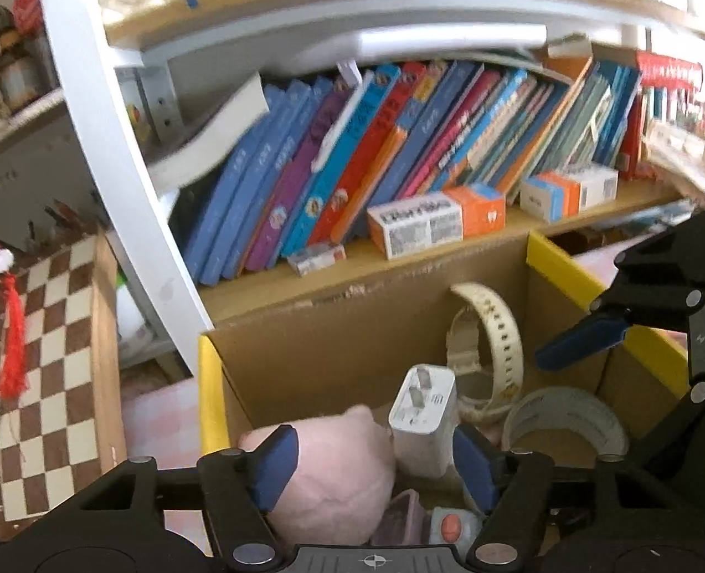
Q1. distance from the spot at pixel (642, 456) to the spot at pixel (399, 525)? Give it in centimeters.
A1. 14.1 cm

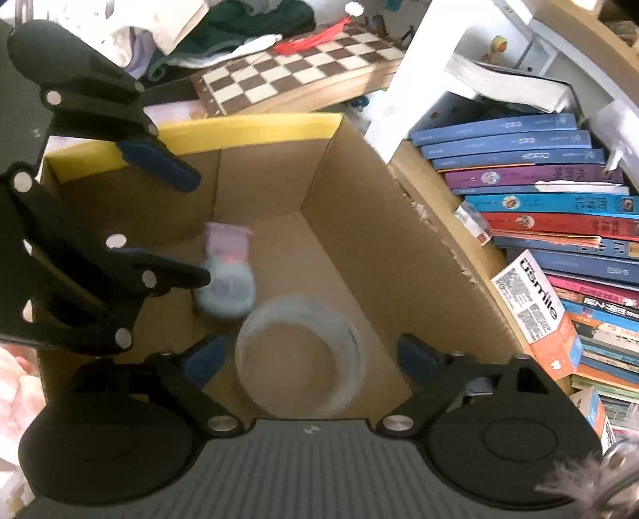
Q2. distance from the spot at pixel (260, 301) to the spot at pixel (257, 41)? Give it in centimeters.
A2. 36.1 cm

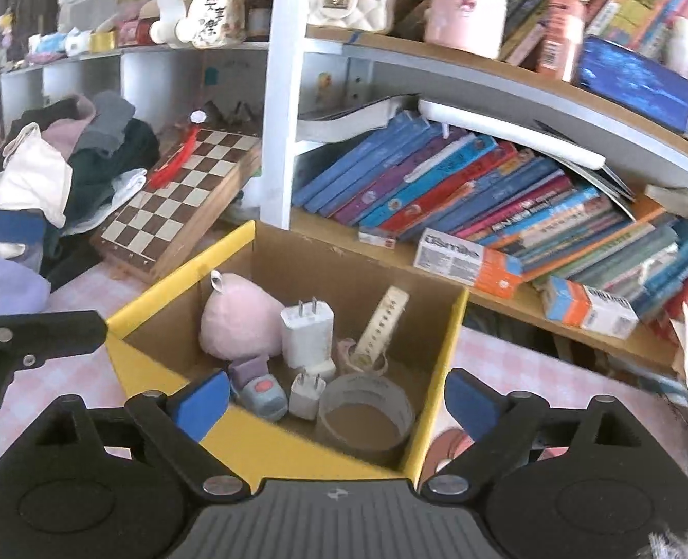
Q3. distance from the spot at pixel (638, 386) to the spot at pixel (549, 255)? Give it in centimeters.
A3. 25.4 cm

